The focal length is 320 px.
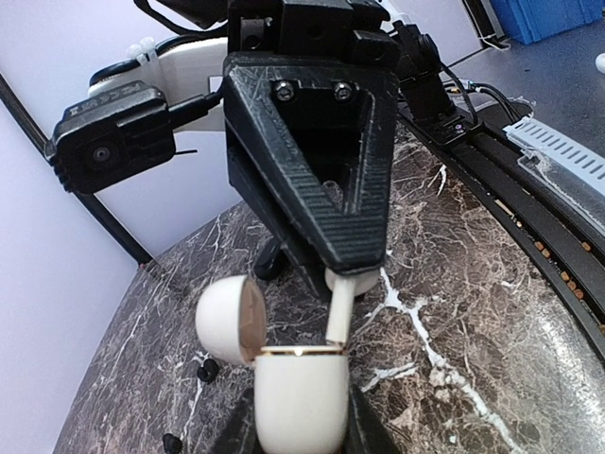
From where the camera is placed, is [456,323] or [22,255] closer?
[456,323]

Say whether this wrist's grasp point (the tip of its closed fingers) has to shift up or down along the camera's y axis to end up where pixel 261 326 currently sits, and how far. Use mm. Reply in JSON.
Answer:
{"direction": "up", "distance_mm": 29}

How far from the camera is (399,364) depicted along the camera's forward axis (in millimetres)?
206

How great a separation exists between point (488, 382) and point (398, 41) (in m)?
0.376

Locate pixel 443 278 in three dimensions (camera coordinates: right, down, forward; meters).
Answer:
(0.118, 0.040, 0.237)

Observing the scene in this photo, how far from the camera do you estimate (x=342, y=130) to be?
124 mm

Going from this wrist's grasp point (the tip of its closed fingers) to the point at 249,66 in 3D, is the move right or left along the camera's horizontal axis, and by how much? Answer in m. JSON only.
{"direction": "left", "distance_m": 0.018}

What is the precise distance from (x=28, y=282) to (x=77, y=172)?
0.627m

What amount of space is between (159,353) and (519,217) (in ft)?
1.498

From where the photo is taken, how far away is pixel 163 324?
0.461 m

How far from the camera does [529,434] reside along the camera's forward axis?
11.7 cm

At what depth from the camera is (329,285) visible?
0.293 feet

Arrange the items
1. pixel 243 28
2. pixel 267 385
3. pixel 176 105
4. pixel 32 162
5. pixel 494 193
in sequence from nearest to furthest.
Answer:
1. pixel 267 385
2. pixel 243 28
3. pixel 176 105
4. pixel 494 193
5. pixel 32 162

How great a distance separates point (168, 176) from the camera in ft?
2.401

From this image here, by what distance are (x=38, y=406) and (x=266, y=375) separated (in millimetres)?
645

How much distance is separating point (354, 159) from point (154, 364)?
0.398m

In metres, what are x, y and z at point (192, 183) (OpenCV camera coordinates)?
(-0.243, -0.105, 0.741)

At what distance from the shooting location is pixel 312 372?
0.202ft

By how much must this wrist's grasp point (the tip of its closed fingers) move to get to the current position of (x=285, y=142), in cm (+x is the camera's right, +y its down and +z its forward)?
(-0.5, -8.0, 0.3)

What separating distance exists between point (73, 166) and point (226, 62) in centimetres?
7.2

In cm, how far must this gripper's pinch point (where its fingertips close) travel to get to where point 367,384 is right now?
13.8

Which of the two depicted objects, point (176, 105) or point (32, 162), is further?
point (32, 162)

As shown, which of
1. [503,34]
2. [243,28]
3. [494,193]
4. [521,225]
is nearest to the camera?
[243,28]

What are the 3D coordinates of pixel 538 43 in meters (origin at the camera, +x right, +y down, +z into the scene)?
(0.458, -0.348, 0.419)

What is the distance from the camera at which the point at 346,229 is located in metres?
0.086

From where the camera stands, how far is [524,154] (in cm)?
26.6

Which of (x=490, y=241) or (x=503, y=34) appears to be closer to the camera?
(x=490, y=241)
